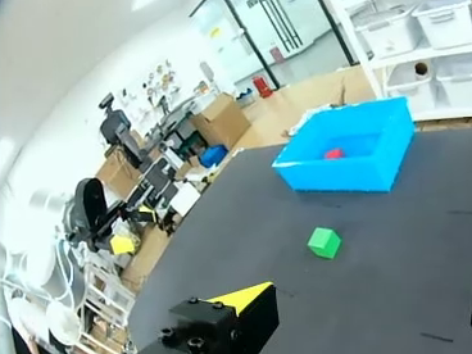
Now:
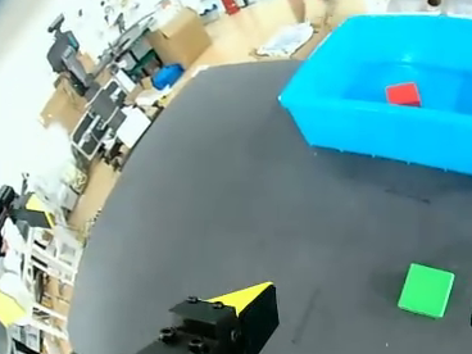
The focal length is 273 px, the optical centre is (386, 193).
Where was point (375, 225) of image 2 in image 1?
[316, 221]
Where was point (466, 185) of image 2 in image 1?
[360, 196]
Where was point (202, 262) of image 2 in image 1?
[238, 251]
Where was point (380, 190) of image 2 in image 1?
[321, 205]
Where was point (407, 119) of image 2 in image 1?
[321, 168]
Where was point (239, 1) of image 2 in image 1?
[270, 85]
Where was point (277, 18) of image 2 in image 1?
[307, 99]
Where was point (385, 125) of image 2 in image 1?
[316, 172]
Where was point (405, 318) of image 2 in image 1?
[320, 259]
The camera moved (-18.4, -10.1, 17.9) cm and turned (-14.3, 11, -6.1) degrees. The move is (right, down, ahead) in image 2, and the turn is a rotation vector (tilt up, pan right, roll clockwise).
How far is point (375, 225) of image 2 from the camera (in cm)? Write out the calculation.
Match in image 1: (316, 221)
Lens distortion: small
Corrected for the turn = (316, 221) rotated by (14.3, -11, 6.1) degrees = (256, 141)
Disparity in x = 256 - 375 = -119 px
Pixels from centre = 256 - 386 = -130 px
Depth = (focal length × move right - pixels from centre × move ahead) / disparity = (273 × (-18.4) - (-130) × 17.9) / (-119) = (-5023.2 - (-2327)) / (-119) = -2696.2 / (-119) = 22.7 cm
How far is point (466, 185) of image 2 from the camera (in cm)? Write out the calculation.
Match in image 1: (360, 196)
Lens distortion: small
Corrected for the turn = (360, 196) rotated by (14.3, -11, 6.1) degrees = (307, 119)
Disparity in x = 307 - 466 = -159 px
Pixels from centre = 307 - 386 = -79 px
Depth = (focal length × move right - pixels from centre × move ahead) / disparity = (273 × (-18.4) - (-79) × 17.9) / (-159) = (-5023.2 - (-1414.1)) / (-159) = -3609.1 / (-159) = 22.7 cm
